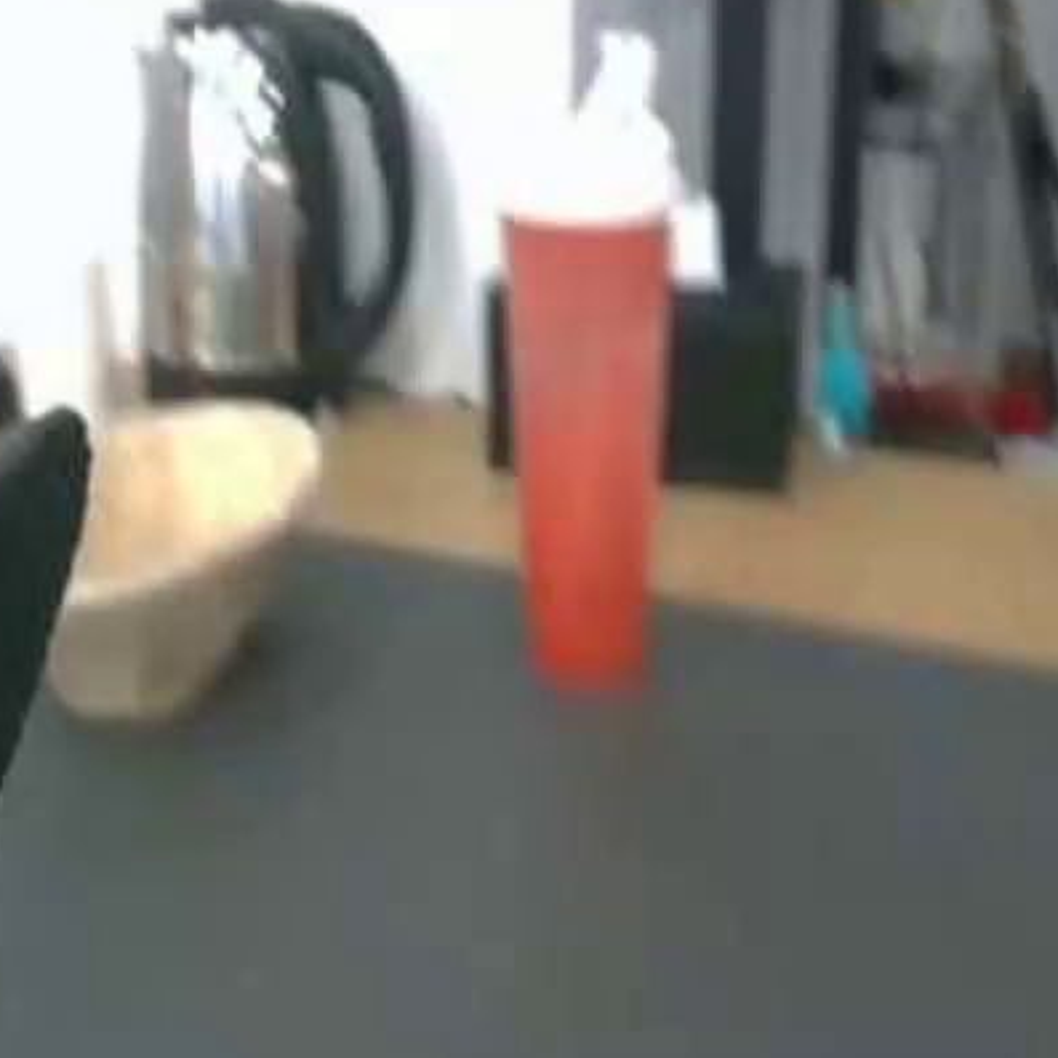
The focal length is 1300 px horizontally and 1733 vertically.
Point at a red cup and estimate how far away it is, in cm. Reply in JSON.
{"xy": [590, 286], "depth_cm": 55.4}
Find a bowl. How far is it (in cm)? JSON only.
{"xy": [198, 486], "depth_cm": 70.3}
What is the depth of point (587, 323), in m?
0.559
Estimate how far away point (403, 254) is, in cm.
93.4
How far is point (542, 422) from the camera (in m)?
0.582
